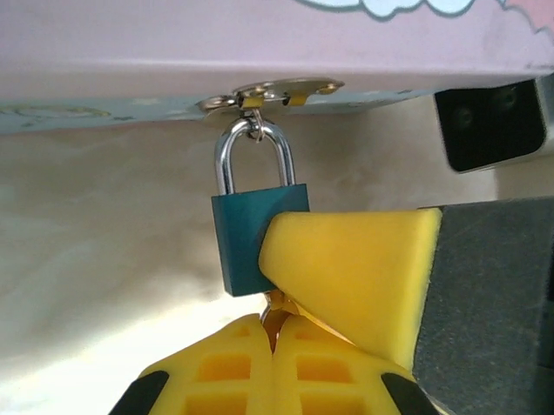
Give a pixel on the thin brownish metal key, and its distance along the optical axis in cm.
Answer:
[276,305], 8.6 cm

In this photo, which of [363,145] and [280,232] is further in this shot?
[363,145]

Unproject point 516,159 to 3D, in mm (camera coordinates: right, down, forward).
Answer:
(81, -16, 116)

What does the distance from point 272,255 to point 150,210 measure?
54 millimetres

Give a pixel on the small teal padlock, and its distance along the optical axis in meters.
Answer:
[246, 243], 0.081 meters

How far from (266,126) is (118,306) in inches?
3.01

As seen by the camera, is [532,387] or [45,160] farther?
[45,160]

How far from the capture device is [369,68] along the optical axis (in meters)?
0.062

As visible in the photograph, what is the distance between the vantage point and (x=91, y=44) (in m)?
0.042

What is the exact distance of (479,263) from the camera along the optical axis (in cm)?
7.2

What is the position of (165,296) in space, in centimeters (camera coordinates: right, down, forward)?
(-3.9, 3.1, 11.8)

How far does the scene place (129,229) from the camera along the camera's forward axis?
0.111 m

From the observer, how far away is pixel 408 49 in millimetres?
64

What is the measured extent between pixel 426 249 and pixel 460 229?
1.0cm

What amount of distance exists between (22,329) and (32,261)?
2.0cm

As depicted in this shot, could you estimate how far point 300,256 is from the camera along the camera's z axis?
7.7 cm

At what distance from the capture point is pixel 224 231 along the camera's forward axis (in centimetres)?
8.1

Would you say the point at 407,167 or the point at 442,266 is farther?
the point at 407,167

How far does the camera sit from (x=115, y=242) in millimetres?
109

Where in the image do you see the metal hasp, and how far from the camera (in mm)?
(269, 90), 68 mm
